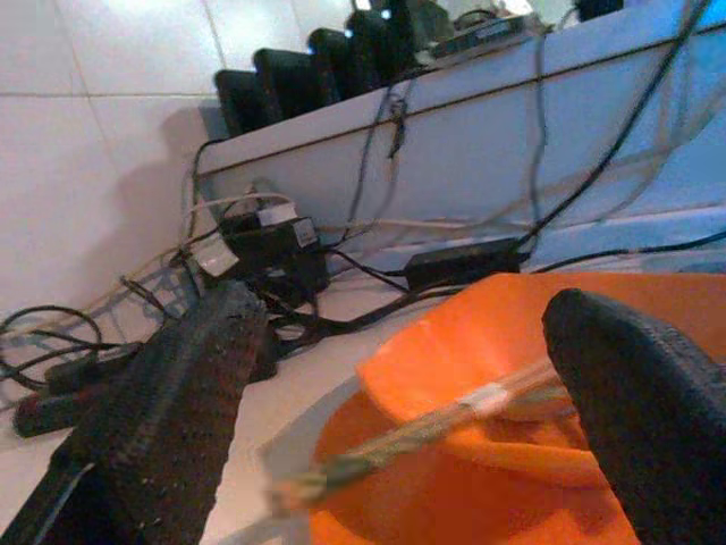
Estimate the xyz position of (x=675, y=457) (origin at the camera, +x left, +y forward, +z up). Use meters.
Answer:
(-0.041, 0.061, -0.024)

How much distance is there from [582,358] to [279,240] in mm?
531

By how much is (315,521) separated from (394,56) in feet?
1.79

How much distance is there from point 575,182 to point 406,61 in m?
0.26

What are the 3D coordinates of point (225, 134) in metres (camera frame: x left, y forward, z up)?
(0.246, 0.785, 0.241)

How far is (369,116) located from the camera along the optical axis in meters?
0.56

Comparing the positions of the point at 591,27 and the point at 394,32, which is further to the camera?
the point at 394,32

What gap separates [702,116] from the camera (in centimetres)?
42.1

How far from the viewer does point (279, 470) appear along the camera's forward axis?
0.29m

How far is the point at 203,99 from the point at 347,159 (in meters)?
0.33

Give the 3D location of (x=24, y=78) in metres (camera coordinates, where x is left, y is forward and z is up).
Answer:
(0.415, 0.548, 0.237)

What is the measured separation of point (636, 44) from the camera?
41.4 cm

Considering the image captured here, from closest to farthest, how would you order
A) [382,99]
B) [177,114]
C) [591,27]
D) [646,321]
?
[646,321] < [591,27] < [382,99] < [177,114]

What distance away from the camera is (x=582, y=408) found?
0.286 ft

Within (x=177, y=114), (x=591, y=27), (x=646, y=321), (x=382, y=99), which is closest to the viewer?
(x=646, y=321)

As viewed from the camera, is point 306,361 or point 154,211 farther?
point 154,211

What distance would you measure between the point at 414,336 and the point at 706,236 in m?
0.36

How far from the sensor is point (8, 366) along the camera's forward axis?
0.48m

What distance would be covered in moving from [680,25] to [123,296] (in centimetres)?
68.3

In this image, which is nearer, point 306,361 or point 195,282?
point 306,361

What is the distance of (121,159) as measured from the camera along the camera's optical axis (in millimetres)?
638

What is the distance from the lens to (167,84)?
71.0 cm

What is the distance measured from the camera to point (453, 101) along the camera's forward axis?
1.679 ft
